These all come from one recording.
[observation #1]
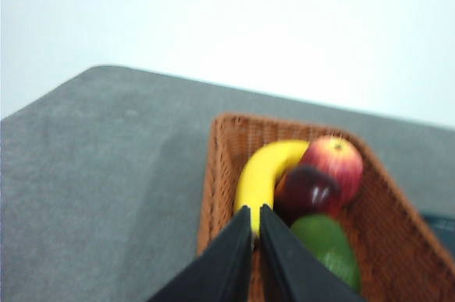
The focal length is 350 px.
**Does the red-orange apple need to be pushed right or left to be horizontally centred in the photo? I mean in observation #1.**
left

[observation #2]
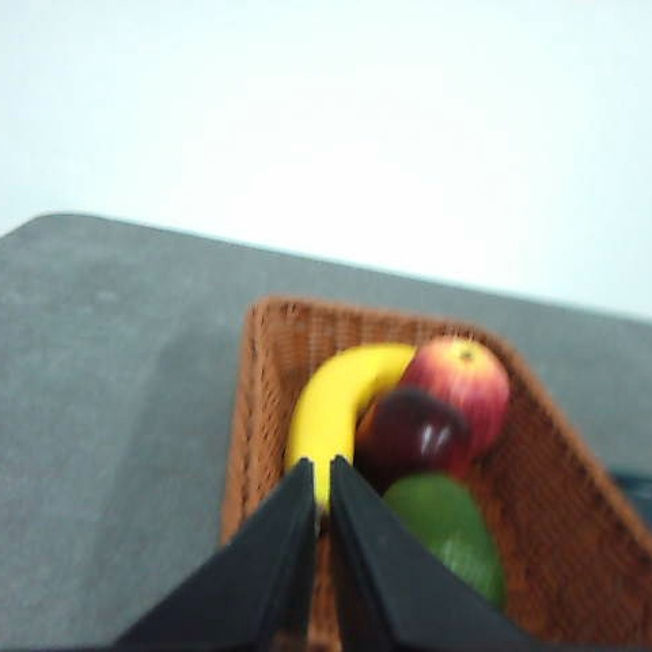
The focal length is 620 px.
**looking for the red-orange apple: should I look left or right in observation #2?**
right

